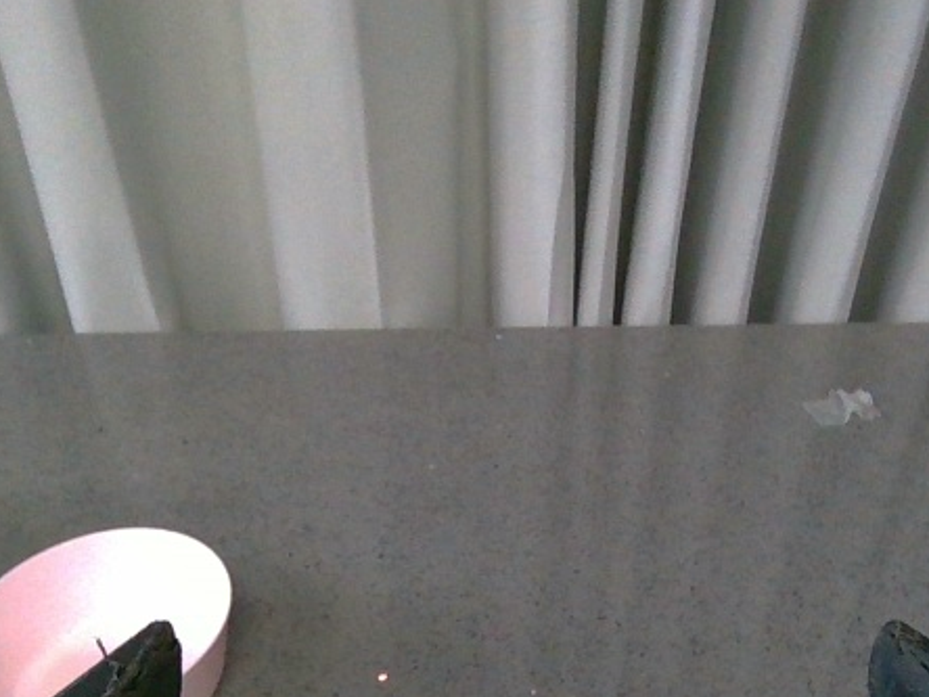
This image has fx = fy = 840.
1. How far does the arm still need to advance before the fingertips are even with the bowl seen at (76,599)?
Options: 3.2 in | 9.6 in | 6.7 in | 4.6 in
9.6 in
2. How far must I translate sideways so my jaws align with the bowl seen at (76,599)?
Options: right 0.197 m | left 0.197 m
left 0.197 m
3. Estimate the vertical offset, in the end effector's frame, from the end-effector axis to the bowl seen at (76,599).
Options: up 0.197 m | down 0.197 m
down 0.197 m
